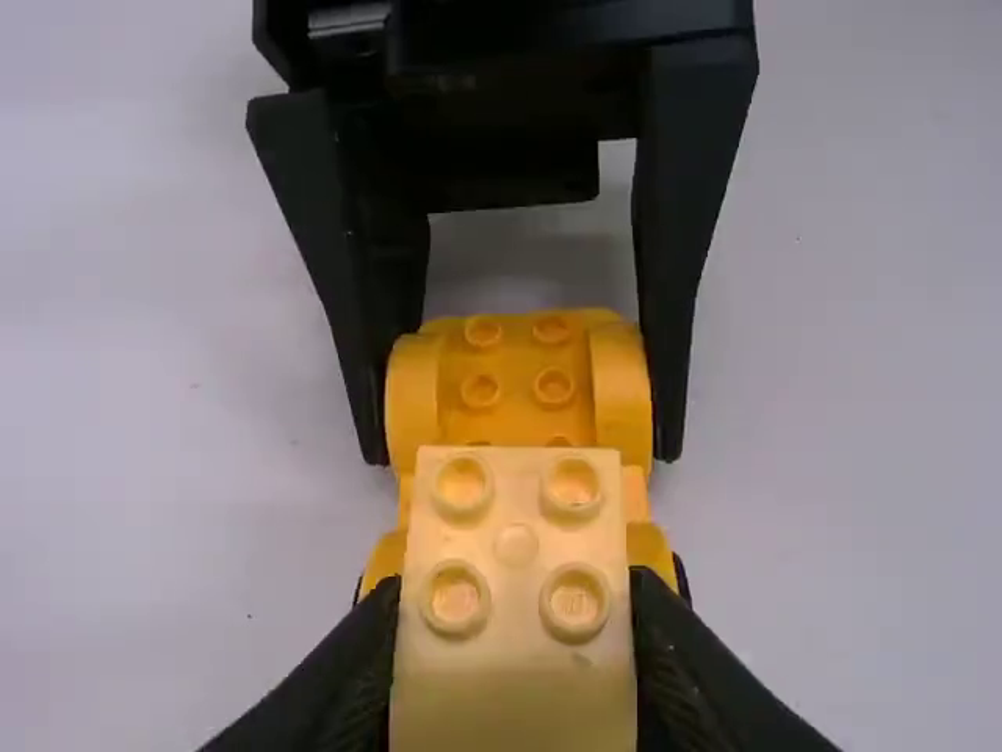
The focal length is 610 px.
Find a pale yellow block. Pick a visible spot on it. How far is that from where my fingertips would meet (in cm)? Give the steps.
Where the fingertips would meet: pixel (517, 603), depth: about 9.5 cm
Pale yellow block: pixel (512, 658), depth: about 8.2 cm
Ahead = object depth - fingertip depth = 8.2 - 9.5 = -1.3 cm
Right of the fingertips: about -0.1 cm
Down from the fingertips: about 0.3 cm
Distance = sqrt(ahead^2 + right^2 + down^2) = sqrt((-1.3)^2 + (-0.1)^2 + 0.3^2) = 1.3 cm
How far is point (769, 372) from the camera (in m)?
0.164
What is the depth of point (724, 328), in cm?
17.2
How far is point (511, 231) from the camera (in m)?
0.194
